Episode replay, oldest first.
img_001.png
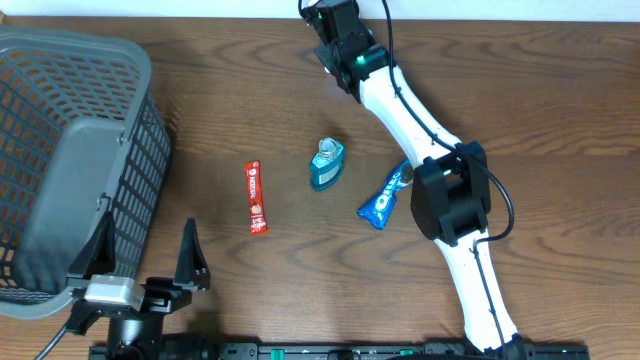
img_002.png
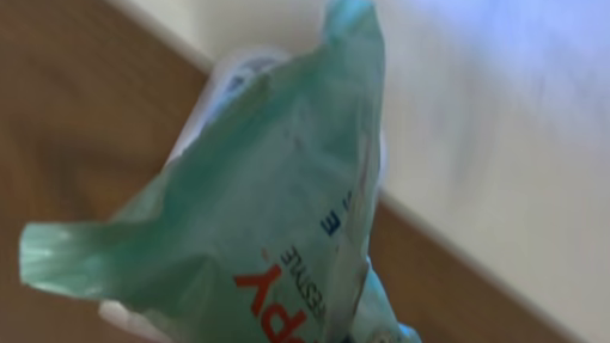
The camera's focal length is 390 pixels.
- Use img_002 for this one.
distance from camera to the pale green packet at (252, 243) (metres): 0.069
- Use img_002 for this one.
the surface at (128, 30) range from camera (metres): 0.223
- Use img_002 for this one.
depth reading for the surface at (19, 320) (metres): 0.154
